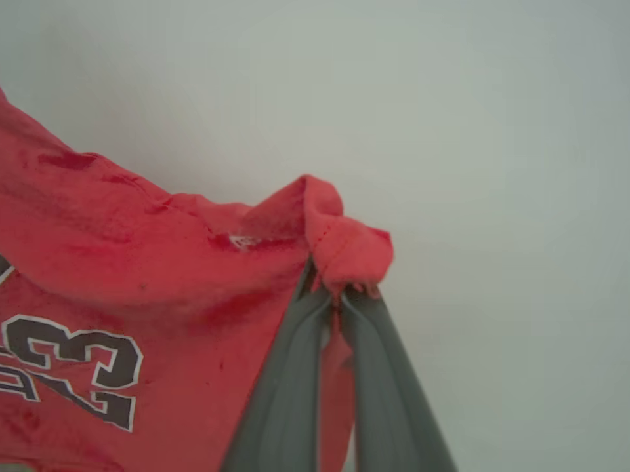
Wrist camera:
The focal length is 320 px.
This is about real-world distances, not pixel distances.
[INFO] point (562, 124) distance from point (15, 273): 0.362 m.
[INFO] point (164, 73) camera range: 0.265 m.
[INFO] point (588, 251) depth from viewpoint: 0.220 m.
